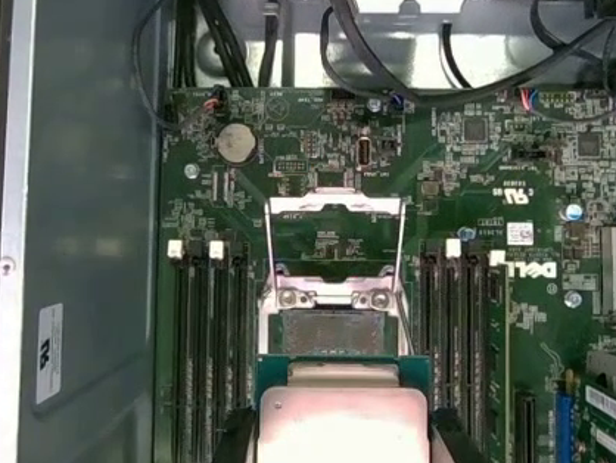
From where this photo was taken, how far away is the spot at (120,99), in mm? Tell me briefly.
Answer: From where the picture was taken, the spot at (120,99) is about 249 mm away.
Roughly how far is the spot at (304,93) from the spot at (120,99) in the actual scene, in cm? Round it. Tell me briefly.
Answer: The real-world distance between the spot at (304,93) and the spot at (120,99) is approximately 10 cm.
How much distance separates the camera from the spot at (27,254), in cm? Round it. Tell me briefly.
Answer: The spot at (27,254) has a depth from the camera of 16 cm.
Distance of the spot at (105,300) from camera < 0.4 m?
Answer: Yes
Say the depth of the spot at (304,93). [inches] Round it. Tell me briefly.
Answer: The spot at (304,93) sits 12 in from the camera.
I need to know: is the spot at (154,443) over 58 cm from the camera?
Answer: No
